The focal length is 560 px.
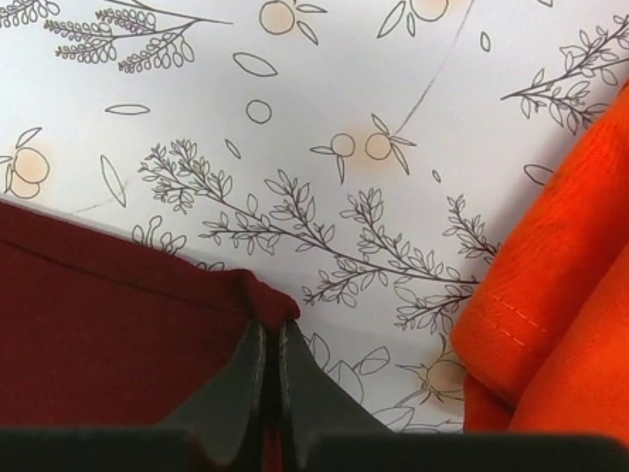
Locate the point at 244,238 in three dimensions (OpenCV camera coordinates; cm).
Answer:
(-1.9, 0.1, 14.7)

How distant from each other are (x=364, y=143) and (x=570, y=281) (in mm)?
59

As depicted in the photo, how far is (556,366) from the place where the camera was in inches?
4.91

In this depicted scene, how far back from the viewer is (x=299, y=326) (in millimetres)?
152

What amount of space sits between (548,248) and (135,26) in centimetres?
11.3

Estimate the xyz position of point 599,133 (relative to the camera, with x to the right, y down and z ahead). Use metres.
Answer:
(0.066, -0.024, 0.134)

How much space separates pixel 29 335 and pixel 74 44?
0.08 meters

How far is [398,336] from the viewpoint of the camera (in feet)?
0.51

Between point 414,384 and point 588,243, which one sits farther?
point 414,384

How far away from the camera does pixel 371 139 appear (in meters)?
0.14

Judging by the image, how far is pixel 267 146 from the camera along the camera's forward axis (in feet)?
0.47

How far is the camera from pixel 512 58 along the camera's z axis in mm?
142

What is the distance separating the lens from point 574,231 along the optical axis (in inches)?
5.28

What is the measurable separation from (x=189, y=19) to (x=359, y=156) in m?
0.05

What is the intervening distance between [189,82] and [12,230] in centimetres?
6.0

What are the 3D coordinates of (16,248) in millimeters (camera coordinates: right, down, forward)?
(-79, 3, 142)

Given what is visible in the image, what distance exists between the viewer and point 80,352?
14.7cm

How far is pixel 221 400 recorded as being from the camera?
0.09 metres

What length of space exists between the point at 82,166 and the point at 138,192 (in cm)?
1.5
